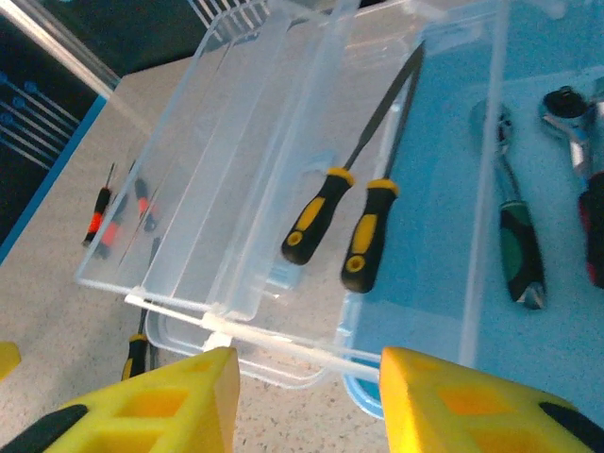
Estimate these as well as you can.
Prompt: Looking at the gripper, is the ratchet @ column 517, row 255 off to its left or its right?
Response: right

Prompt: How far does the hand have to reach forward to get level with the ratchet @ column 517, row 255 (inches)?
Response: around 4.5 in

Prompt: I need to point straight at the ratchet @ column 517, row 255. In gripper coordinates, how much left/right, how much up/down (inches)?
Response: right: 4.7 in / down: 1.3 in

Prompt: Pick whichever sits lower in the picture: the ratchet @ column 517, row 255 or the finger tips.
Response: the finger tips

